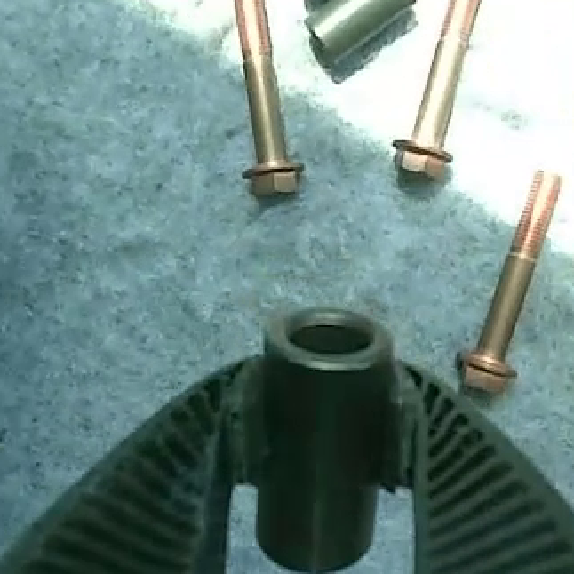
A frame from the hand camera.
- Could you tell me how long the dark metal sleeve is in the real world? No need to be exact.
- 39 mm or so.
- need width of the dark metal sleeve
No need to be exact.
- 18 mm wide.
- What's the z-distance of the dark metal sleeve from the camera? No need to be exact.
- The dark metal sleeve sits about 116 mm away.
